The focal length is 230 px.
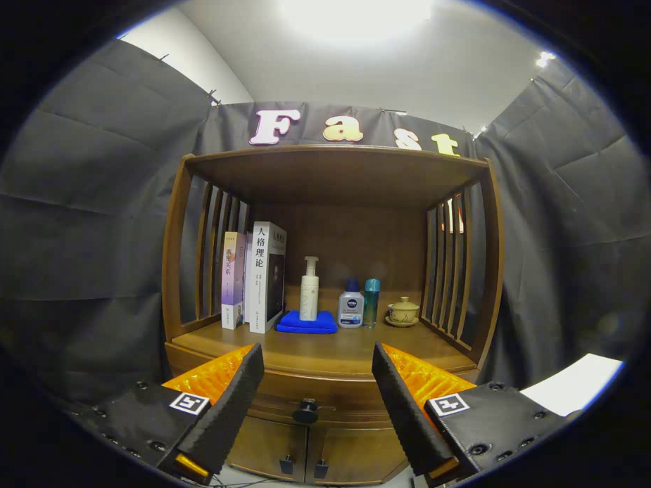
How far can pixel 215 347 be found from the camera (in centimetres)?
33.1

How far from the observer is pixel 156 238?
2.544 feet

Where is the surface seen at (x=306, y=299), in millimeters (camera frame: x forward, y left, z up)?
(534, 45, -153)

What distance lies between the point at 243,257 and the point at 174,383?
0.425 metres

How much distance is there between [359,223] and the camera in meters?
0.653

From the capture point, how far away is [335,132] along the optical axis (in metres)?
1.418

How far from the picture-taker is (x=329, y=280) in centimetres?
63.7

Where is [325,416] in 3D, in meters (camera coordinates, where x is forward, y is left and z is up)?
(0.270, 0.000, -0.318)

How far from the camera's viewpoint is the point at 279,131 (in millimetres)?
1373

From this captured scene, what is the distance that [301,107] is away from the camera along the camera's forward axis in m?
1.458

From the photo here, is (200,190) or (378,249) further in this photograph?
(200,190)

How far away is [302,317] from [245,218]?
0.369 m

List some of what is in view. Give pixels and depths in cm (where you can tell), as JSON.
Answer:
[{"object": "countertop", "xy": [319, 349], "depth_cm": 38.0}, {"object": "lidded cup", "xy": [403, 311], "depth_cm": 51.7}, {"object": "pump bottle", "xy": [310, 288], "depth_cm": 53.6}, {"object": "cabinet", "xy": [178, 275]}, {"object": "blue cloth", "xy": [295, 325], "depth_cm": 46.8}]

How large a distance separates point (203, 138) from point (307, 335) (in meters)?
1.376

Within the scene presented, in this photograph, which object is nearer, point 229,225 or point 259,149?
point 259,149

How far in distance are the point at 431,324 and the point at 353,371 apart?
0.300 m

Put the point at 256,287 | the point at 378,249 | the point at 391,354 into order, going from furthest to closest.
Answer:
the point at 378,249
the point at 256,287
the point at 391,354

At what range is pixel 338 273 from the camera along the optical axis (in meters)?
0.639
